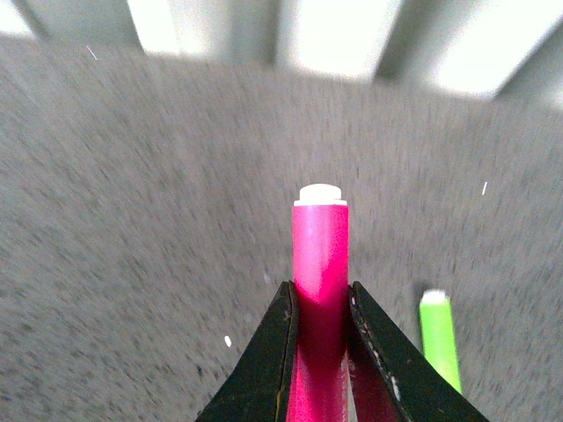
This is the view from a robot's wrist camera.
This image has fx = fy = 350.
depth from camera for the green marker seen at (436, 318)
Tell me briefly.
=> About 8in.
